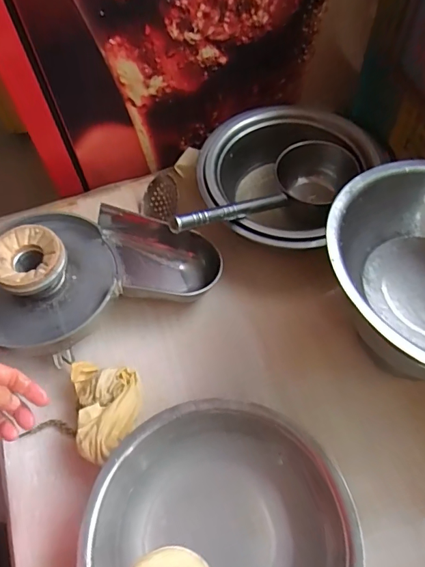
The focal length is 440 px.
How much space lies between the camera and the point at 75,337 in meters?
0.661

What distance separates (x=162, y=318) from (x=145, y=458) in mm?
233

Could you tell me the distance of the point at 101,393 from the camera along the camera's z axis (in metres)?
0.635

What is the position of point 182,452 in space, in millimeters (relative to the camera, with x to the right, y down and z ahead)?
(-40, 229, 597)

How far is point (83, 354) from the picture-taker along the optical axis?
698mm

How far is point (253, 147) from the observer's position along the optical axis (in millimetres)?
862

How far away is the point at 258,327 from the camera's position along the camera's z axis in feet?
2.407

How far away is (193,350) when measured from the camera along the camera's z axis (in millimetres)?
727

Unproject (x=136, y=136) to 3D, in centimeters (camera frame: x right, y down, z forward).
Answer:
(-14.9, -28.8, 86.4)

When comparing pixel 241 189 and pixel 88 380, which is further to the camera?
pixel 241 189

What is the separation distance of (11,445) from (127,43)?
0.642 meters

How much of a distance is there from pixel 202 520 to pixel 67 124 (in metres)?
0.717

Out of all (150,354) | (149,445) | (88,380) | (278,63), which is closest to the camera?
(149,445)

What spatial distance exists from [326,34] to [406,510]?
2.598 feet

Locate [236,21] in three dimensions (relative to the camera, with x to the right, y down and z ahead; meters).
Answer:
(0.041, -0.439, 0.740)

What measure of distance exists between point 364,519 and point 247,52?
0.764m

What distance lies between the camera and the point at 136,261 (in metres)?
0.770

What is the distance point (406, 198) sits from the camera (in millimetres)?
598

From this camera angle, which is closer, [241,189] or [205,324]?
[205,324]

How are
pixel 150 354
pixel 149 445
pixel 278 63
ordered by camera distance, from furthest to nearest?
1. pixel 278 63
2. pixel 150 354
3. pixel 149 445

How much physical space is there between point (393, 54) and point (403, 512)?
0.828 metres

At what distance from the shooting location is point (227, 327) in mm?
738

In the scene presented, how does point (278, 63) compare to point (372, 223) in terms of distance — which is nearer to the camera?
point (372, 223)
